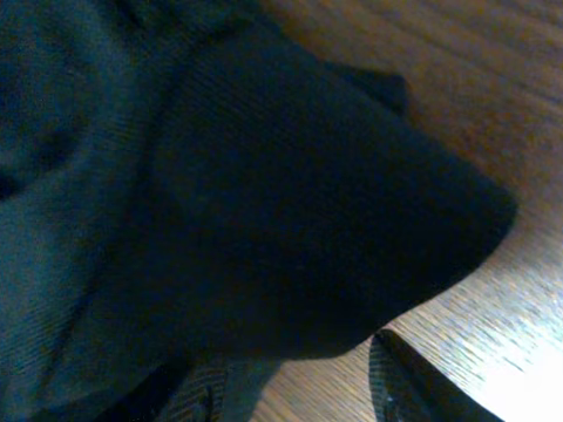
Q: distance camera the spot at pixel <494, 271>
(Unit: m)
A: Roughly 0.099 metres.
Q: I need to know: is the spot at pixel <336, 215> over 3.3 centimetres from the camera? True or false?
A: True.
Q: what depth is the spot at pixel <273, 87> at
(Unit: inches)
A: It's about 3.0 inches away.
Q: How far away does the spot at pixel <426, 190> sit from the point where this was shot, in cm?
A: I'd say 7.4 centimetres.
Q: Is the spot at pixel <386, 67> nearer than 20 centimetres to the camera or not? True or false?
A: True.
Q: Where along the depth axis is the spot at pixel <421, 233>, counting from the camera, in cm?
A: Approximately 7.5 centimetres.
